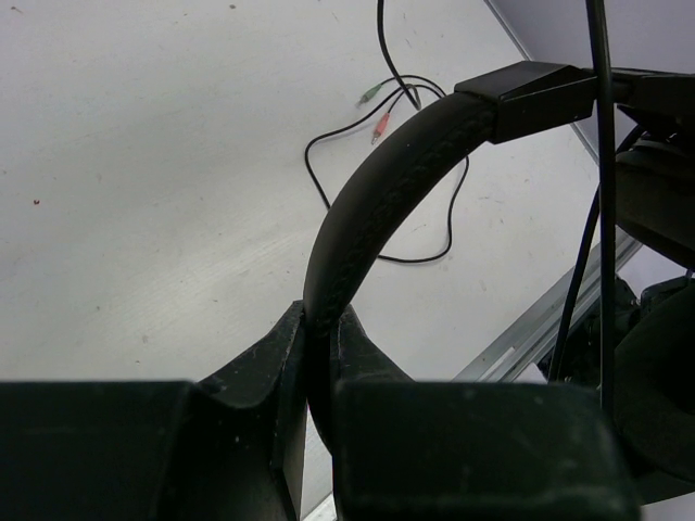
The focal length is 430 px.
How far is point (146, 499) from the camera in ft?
0.103

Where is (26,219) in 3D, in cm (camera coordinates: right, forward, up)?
(-26.0, 35.0, 3.7)

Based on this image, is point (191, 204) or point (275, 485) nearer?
point (275, 485)

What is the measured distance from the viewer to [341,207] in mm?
112

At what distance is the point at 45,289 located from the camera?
1.121ft

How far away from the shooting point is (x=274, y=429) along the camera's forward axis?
0.065m

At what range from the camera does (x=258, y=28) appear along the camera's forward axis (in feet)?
1.587

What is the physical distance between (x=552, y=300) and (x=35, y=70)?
1.994 feet

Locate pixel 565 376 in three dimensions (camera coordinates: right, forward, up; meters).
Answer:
(0.269, 0.504, -0.133)

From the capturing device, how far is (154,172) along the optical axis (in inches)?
15.70

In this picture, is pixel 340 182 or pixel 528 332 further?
pixel 528 332

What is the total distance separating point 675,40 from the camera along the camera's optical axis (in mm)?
557

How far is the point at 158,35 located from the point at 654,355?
0.495 meters

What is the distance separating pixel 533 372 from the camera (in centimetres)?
49.1

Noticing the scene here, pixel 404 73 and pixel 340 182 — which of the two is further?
pixel 404 73

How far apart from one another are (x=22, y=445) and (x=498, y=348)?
506mm

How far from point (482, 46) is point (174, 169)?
48.2cm

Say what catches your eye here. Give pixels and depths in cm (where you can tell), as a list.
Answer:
- padded headband (369,207): 10.3 cm
- small plugs (379,130)
